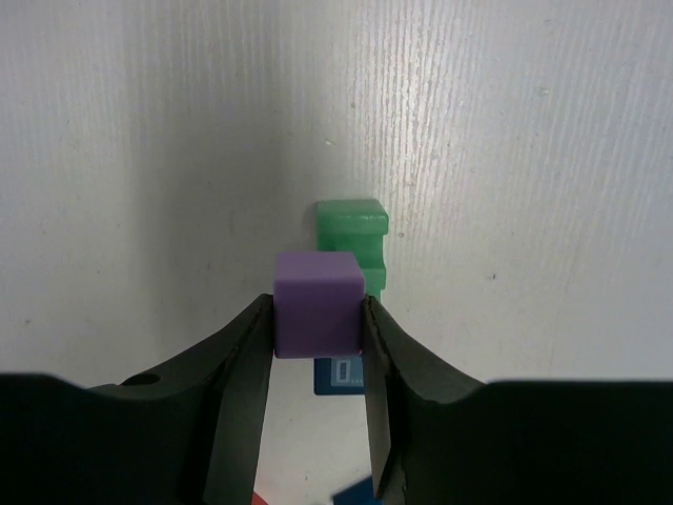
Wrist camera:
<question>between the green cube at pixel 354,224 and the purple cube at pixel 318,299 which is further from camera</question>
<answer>the green cube</answer>
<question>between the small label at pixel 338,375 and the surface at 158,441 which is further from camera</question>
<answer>the small label at pixel 338,375</answer>
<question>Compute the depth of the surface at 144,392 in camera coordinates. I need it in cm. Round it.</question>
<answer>6 cm</answer>
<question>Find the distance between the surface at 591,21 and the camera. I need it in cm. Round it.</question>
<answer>17 cm</answer>
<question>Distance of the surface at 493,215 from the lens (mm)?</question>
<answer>201 mm</answer>
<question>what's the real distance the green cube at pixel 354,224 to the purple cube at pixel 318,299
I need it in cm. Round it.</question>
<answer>5 cm</answer>
